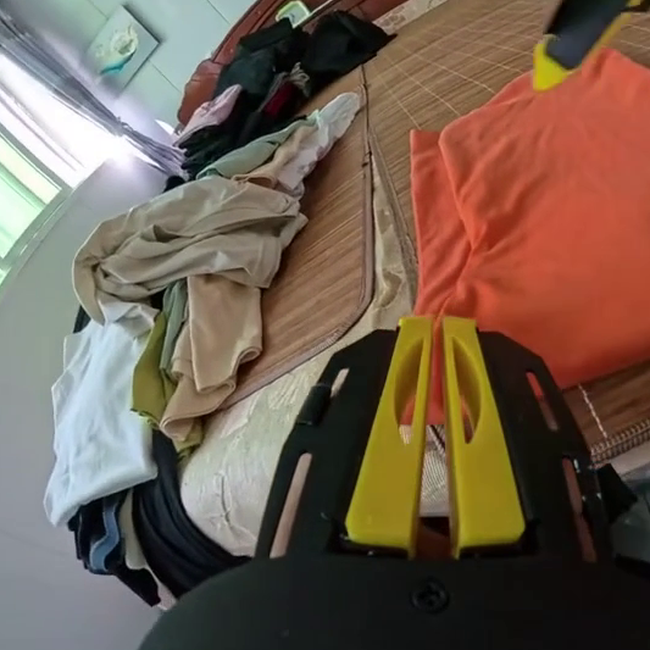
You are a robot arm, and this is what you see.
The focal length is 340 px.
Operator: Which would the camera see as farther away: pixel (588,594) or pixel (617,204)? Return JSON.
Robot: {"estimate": "pixel (617,204)"}
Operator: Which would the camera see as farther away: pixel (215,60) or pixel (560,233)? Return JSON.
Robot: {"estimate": "pixel (215,60)"}
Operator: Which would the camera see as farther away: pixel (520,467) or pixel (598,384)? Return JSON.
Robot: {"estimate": "pixel (598,384)"}
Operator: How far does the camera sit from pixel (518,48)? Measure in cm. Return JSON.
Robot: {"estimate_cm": 54.1}
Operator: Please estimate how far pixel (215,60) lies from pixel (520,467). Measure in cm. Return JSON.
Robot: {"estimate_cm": 309.7}
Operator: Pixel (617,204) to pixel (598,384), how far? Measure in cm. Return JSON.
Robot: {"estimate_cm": 15.9}
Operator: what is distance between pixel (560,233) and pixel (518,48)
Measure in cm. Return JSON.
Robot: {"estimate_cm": 67.8}
